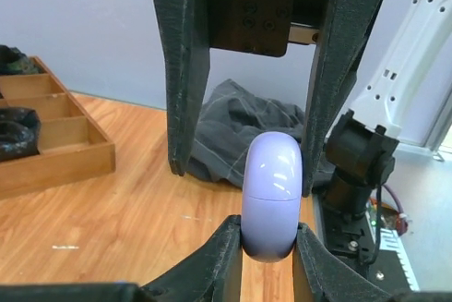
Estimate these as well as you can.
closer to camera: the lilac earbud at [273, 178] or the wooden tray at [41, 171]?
the lilac earbud
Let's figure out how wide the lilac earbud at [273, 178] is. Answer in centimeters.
~1.9 cm
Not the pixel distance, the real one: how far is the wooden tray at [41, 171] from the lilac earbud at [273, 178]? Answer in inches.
~17.1 in
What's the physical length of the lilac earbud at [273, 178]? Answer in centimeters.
~4.6 cm
